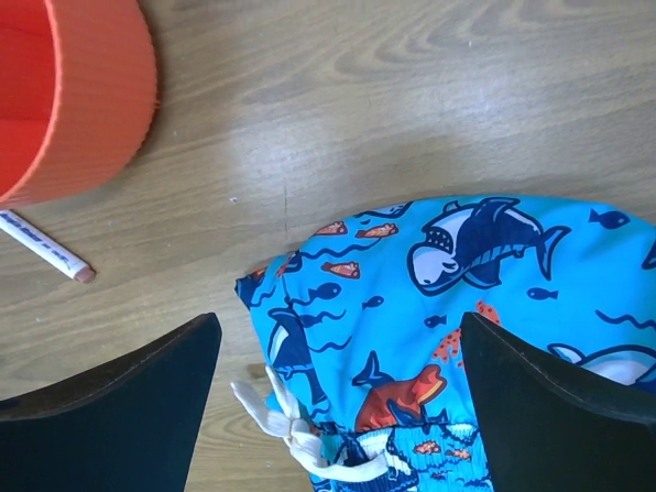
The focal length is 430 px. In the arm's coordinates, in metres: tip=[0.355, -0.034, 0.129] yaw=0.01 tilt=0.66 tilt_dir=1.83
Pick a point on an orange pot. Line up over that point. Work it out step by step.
Orange pot: at (77, 57)
Going straight down, the gripper lands at: (372, 268)
Gap right in the image ≈ -0.114 m
Gap up in the image ≈ 0.097 m
Image right, in the arm's axes = (cos(yaw), sin(yaw)) = (cos(0.01), sin(0.01)) = (1.000, 0.010)
Image up, in the arm's axes = (-sin(yaw), cos(yaw)) = (-0.010, 1.000)
Move = gap right × image right + gap up × image up = -0.114 × (1.000, 0.010) + 0.097 × (-0.010, 1.000) = (-0.115, 0.096) m
Target = tip + move = (0.355, -0.034) + (-0.115, 0.096) = (0.240, 0.062) m
Distance to move = √((-0.115)² + 0.096²) = 0.150 m
Lined up before moving (within 0.02 m)? 0.150 ≥ 0.02, so no
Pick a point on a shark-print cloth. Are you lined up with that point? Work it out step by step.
Shark-print cloth: at (358, 313)
Going straight down, the gripper lands at: (372, 268)
Gap right in the image ≈ -0.007 m
Gap up in the image ≈ -0.024 m
Image right, in the arm's axes = (cos(yaw), sin(yaw)) = (cos(0.01), sin(0.01)) = (1.000, 0.010)
Image up, in the arm's axes = (-sin(yaw), cos(yaw)) = (-0.010, 1.000)
Move = gap right × image right + gap up × image up = -0.007 × (1.000, 0.010) + (-0.024) × (-0.010, 1.000) = (-0.007, -0.024) m
Target = tip + move = (0.355, -0.034) + (-0.007, -0.024) = (0.348, -0.058) m
Distance to move = √((-0.007)² + (-0.024)²) = 0.025 m
Lined up (within 0.02 m)? 0.025 ≥ 0.02, so no
